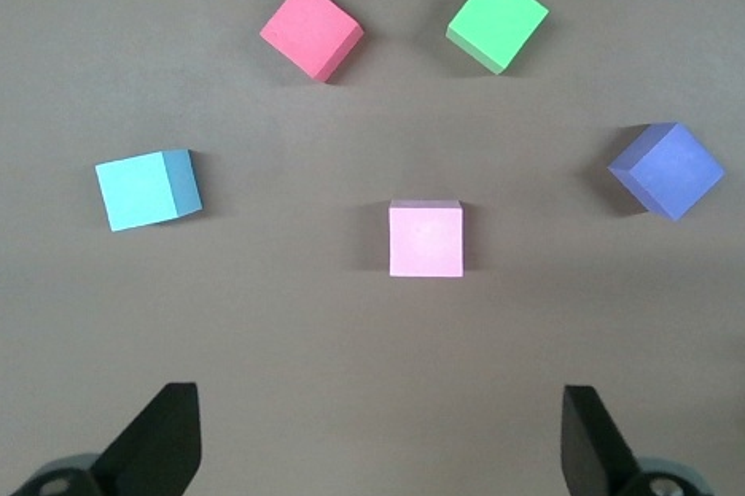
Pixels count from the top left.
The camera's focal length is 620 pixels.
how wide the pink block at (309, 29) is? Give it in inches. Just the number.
2.6
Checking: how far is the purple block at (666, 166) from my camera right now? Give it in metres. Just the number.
0.523
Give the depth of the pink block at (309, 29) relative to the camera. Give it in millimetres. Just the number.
513
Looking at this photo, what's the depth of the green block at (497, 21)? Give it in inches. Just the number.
20.0
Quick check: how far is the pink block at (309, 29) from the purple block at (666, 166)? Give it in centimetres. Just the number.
32.2
